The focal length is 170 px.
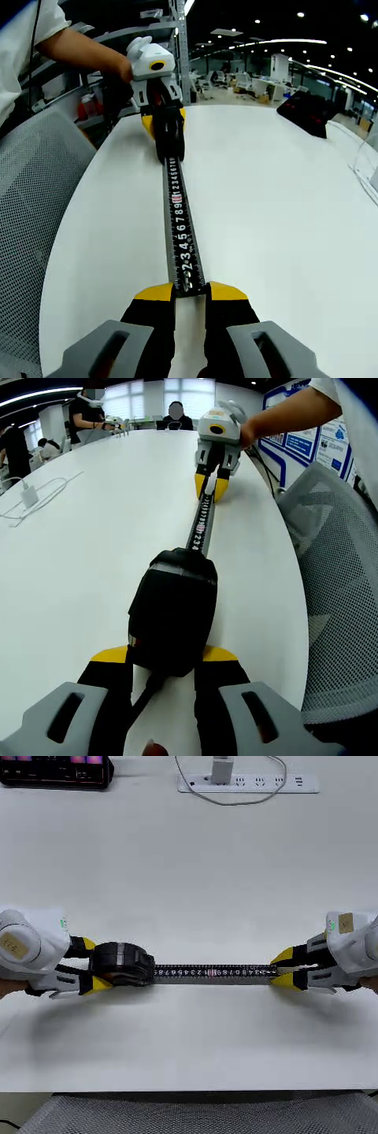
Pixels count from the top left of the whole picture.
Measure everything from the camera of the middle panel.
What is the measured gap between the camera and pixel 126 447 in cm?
63.5

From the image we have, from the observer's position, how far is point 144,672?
122 mm

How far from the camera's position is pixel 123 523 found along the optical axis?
0.243 meters

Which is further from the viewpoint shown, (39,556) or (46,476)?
(46,476)

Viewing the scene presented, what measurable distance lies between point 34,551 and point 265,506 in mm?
466

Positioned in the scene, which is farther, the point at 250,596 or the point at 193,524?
the point at 193,524

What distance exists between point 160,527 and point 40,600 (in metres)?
0.200

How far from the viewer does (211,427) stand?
0.211 m

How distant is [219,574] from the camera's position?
20.1cm

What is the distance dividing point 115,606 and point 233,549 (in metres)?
0.171

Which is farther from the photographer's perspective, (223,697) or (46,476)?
(46,476)

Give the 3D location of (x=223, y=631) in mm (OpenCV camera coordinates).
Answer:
(36, 65, 158)

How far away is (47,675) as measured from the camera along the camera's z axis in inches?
3.79

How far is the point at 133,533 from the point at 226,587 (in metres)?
0.150

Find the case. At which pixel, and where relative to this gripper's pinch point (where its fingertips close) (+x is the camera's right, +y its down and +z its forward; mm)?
[173,609], offset (3, -39, -37)

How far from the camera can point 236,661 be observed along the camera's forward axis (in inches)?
3.40

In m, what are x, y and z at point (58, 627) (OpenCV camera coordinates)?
(-0.140, 0.067, 0.132)

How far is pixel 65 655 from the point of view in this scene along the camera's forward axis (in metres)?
0.116
